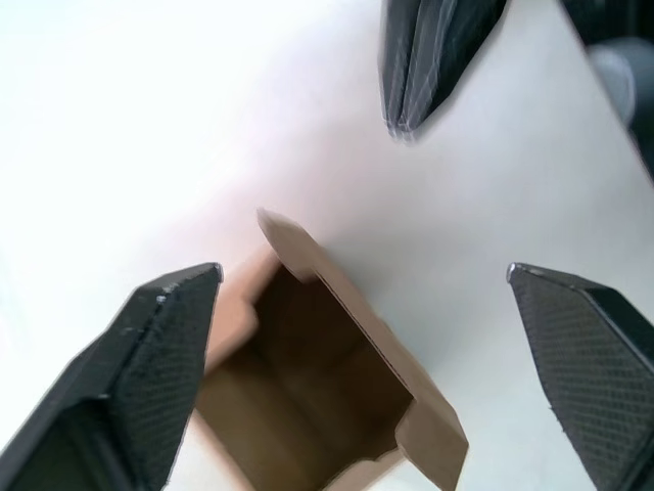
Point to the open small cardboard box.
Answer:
(327,378)

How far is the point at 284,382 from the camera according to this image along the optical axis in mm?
209

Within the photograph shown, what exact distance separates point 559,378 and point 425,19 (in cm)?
8.6

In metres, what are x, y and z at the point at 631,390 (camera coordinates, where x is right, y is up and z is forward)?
(0.047, -0.022, 0.061)

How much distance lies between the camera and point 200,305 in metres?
0.084

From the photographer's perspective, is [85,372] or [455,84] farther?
[455,84]

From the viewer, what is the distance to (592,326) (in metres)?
0.069

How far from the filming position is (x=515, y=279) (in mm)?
98

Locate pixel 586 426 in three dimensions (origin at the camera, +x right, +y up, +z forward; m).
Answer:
(0.047, -0.032, 0.072)

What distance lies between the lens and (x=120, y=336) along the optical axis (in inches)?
2.46

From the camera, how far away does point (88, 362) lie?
5.9cm

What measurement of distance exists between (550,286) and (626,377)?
24mm

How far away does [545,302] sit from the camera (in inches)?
3.32

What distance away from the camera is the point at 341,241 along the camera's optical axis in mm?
220

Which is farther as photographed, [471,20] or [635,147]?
[635,147]

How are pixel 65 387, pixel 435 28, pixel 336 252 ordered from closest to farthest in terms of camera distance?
1. pixel 65 387
2. pixel 435 28
3. pixel 336 252

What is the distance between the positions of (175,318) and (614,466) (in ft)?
0.255
